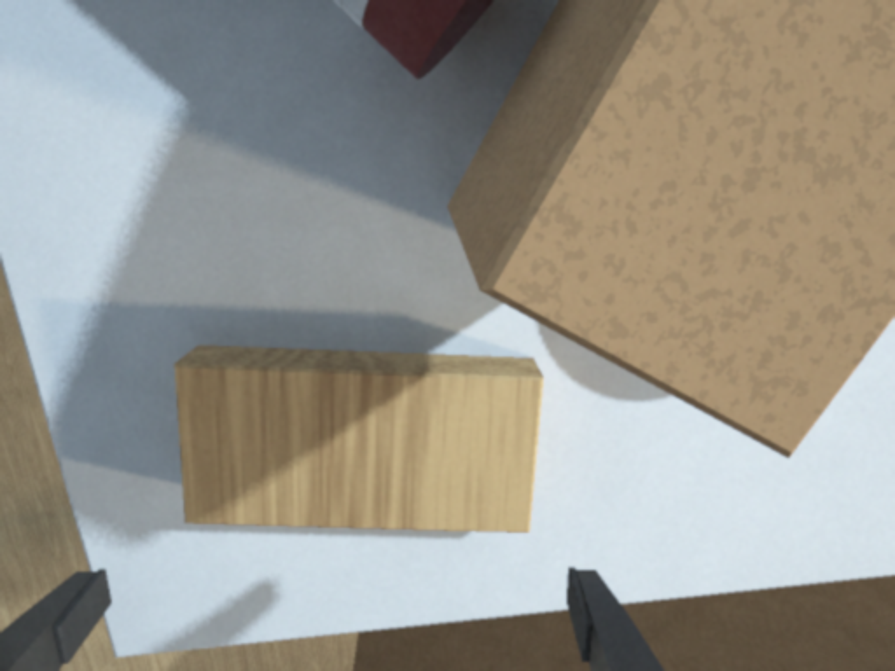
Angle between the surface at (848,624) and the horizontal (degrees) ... 90 degrees
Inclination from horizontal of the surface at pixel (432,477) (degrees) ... 0 degrees
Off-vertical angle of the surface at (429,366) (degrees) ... 1 degree
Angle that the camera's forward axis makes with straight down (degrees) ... 15 degrees
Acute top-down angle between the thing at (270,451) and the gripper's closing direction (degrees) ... 3 degrees
